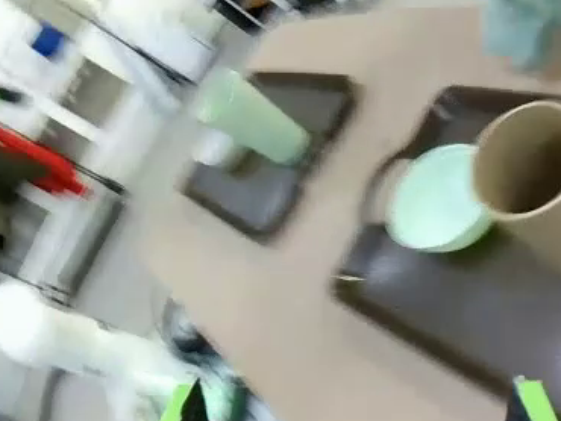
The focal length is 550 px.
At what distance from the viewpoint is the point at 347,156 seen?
2.444 ft

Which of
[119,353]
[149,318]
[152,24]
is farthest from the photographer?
[152,24]

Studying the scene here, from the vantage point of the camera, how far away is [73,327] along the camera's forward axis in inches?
37.21

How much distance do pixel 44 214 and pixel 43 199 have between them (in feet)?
0.410

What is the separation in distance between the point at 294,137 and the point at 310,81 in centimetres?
13.6

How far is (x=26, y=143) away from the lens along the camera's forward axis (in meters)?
3.728

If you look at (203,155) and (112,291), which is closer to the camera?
(203,155)

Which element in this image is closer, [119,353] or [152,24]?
[119,353]

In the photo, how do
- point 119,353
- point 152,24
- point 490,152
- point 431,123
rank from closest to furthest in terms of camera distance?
point 490,152 < point 431,123 < point 119,353 < point 152,24

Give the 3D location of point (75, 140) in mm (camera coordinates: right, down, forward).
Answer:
(-1591, -548, 4035)

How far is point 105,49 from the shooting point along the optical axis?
3970mm

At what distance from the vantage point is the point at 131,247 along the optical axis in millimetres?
3639

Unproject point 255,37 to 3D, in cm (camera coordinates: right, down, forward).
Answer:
(-19.4, -121.7, 374.4)

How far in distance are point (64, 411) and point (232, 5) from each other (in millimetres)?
2938

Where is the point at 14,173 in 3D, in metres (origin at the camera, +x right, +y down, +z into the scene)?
(-1.995, -0.291, 3.792)

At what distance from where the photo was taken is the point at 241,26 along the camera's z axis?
3778 mm

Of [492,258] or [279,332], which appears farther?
[279,332]

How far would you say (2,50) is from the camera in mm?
3644

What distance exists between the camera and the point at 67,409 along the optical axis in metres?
3.241

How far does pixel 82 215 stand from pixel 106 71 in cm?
115.3

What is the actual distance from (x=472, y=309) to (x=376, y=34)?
512 mm

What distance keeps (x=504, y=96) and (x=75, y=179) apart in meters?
3.897

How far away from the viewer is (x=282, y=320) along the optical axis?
691 mm
